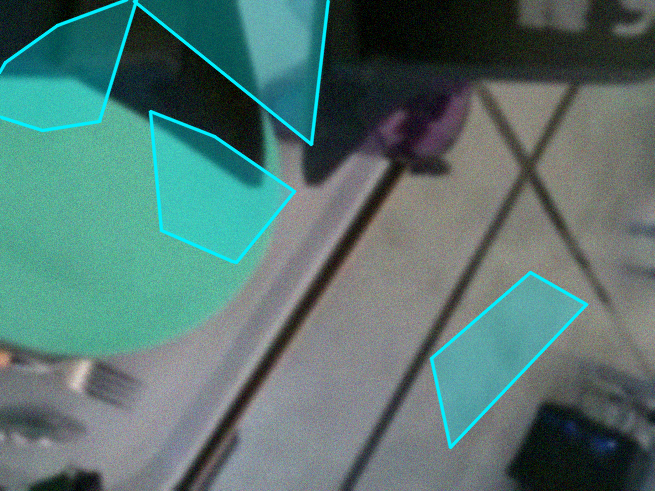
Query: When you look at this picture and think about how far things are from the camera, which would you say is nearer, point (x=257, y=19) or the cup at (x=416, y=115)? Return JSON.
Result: {"value": "cup at (x=416, y=115)"}
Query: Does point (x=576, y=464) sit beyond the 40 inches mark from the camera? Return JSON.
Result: {"value": true}
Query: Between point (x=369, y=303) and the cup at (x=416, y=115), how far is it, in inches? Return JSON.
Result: {"value_in": 56.5}
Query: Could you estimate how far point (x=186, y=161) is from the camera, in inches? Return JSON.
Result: {"value_in": 13.8}
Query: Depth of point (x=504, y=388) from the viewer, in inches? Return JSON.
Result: {"value_in": 90.8}
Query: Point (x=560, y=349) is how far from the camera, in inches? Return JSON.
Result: {"value_in": 102.6}
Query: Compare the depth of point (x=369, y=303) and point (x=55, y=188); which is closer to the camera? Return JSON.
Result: {"value": "point (x=55, y=188)"}
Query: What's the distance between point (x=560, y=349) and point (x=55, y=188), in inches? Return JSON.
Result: {"value_in": 112.7}
